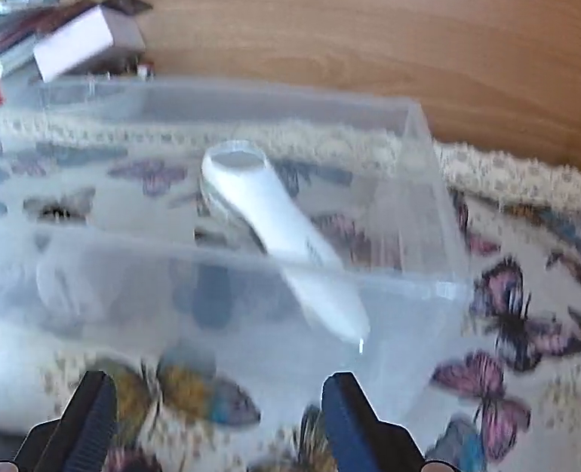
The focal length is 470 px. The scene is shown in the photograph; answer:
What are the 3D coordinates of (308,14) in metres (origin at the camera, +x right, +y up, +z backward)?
(0.020, 0.184, -0.359)

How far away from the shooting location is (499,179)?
1.077ft

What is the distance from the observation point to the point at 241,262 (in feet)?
0.48

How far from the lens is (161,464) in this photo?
156 mm

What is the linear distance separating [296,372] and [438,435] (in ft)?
0.22

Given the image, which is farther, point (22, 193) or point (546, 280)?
point (22, 193)

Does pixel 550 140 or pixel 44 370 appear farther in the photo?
pixel 550 140

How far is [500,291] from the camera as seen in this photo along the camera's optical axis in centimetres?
24.7

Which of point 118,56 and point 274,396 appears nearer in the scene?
point 274,396

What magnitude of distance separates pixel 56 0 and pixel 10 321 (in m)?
0.31

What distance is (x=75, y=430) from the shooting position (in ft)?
0.27

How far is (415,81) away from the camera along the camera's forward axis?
0.38 m

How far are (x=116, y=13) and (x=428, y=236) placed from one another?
30.3 cm

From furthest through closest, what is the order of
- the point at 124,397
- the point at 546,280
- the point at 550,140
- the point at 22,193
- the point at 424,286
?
the point at 550,140, the point at 22,193, the point at 546,280, the point at 124,397, the point at 424,286

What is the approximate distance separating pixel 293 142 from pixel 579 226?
22.6cm

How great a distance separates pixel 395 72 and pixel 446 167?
102 millimetres

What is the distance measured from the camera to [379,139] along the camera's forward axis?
338 mm

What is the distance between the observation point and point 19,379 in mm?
174

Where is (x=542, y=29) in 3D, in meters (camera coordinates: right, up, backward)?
(0.221, 0.178, -0.330)

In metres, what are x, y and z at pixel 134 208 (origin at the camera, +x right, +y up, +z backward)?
(-0.097, 0.018, -0.282)

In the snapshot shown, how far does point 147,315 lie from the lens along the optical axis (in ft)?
0.57

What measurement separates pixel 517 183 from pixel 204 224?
0.771ft

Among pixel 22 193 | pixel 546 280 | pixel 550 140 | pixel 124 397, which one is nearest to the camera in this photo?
pixel 124 397
